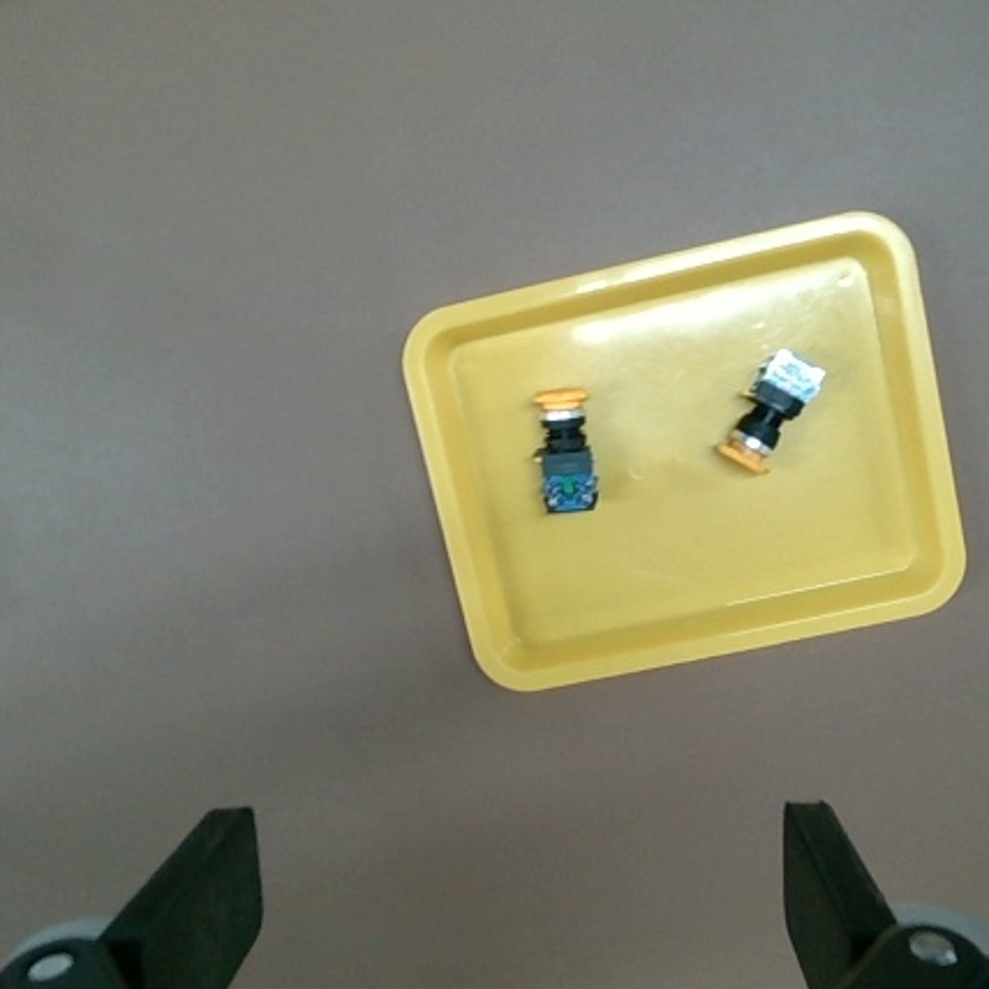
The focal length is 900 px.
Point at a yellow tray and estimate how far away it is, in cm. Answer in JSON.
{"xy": [701, 560], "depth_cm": 61.7}
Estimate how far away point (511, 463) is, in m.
0.617
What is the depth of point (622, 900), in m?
0.656
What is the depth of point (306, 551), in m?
0.636
